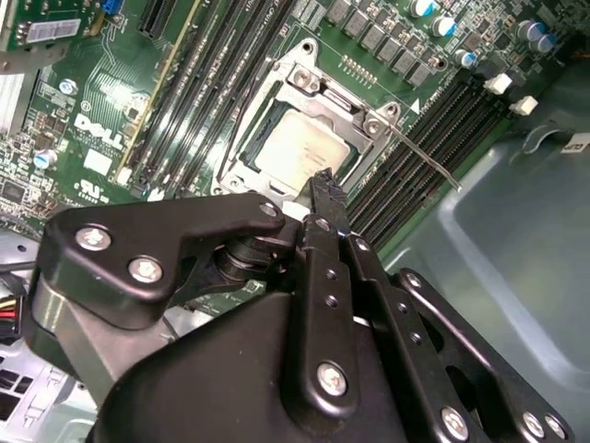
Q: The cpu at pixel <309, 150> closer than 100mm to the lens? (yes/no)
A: No
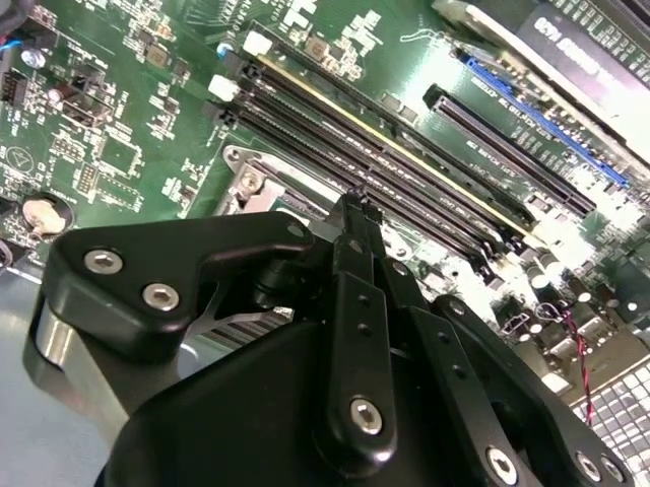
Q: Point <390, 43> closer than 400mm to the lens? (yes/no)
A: Yes
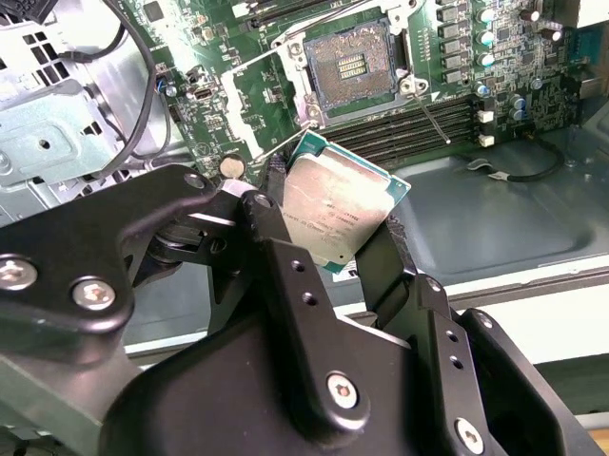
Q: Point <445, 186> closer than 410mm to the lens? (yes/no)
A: Yes
